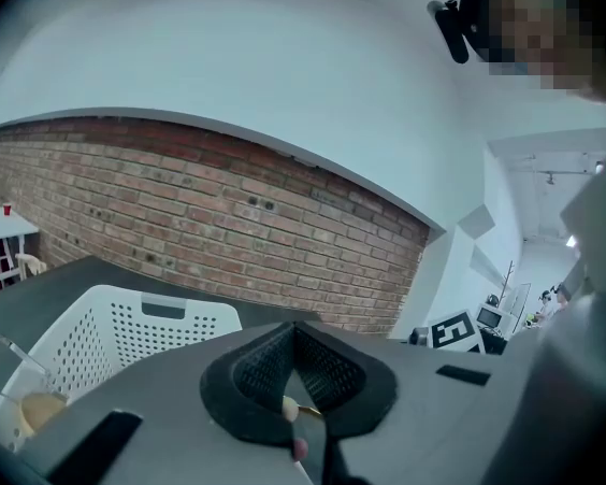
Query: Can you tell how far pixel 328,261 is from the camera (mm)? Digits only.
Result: 795
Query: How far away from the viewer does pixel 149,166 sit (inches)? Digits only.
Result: 19.1
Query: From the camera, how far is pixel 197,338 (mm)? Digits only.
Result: 244
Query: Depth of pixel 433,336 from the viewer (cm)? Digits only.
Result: 16.2
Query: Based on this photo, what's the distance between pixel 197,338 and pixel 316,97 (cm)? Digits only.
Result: 84.3
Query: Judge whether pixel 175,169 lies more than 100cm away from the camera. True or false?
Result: False
